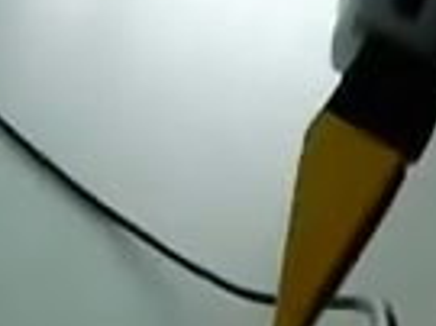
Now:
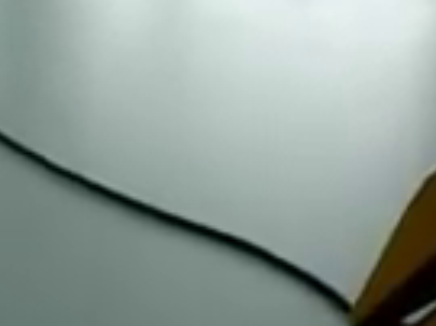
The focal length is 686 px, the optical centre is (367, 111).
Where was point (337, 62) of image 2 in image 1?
[281, 7]
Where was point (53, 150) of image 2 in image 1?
out of view
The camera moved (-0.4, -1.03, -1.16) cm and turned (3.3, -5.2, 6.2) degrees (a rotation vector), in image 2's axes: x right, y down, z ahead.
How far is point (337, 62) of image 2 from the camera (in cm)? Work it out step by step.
Match in image 1: (281, 7)
Lens distortion: small
With the camera's turn undone = (281, 7) rotated by (-3.3, 5.2, -6.2) degrees = (336, 54)
Disparity in y = 54 - 62 = -8 px, too small to triangulate
Depth by eye ≈ 82.7 cm
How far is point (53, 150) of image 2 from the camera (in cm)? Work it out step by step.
Match in image 1: out of view, so can't triangulate
Depth by eye ≈ 51.9 cm
